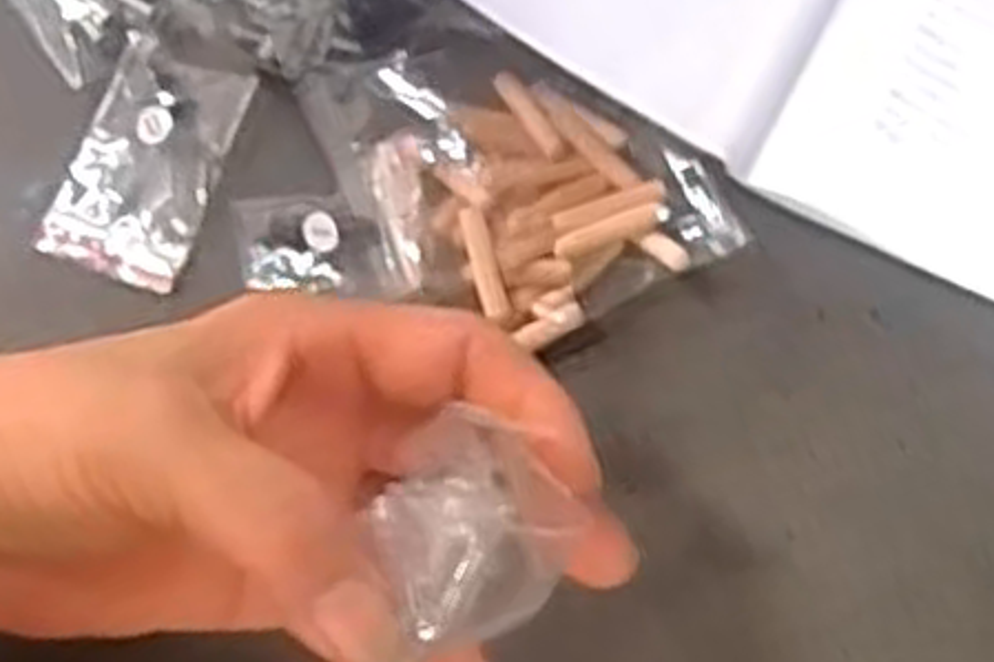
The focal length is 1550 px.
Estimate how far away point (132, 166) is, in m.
0.40
